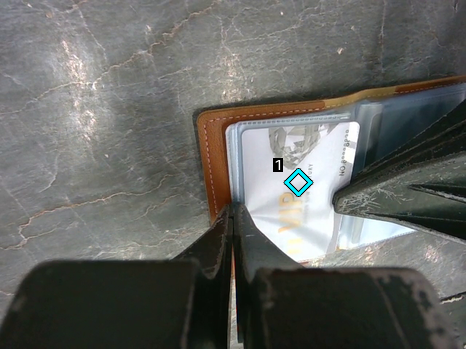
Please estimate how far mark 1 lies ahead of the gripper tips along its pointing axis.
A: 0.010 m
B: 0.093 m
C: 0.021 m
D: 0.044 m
A
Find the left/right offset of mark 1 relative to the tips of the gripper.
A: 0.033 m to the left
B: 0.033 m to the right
B
